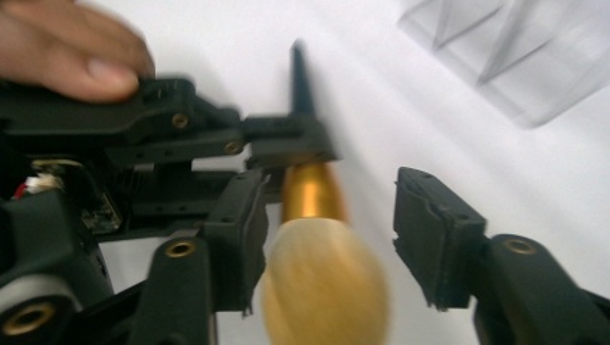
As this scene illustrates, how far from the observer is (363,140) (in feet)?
0.65

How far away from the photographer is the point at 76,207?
128 mm

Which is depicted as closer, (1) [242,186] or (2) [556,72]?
(1) [242,186]

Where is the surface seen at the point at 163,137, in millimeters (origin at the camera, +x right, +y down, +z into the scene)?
(-54, -14, 120)

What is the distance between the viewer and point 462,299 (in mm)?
74

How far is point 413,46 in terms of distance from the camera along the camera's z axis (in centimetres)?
22.4

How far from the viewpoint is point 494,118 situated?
0.19 m

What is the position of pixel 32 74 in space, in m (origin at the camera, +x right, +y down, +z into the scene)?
(-0.090, -0.033, 0.103)

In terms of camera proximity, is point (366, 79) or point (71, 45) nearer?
point (71, 45)

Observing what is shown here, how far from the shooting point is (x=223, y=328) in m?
0.17

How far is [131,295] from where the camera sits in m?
0.06

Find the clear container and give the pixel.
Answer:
(518, 49)

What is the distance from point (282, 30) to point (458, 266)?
23.3 centimetres

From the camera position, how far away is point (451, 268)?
72 millimetres

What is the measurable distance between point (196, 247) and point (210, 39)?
0.800 feet

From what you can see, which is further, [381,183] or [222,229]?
[381,183]

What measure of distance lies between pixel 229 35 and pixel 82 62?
6.88 inches

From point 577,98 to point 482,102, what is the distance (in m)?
0.05
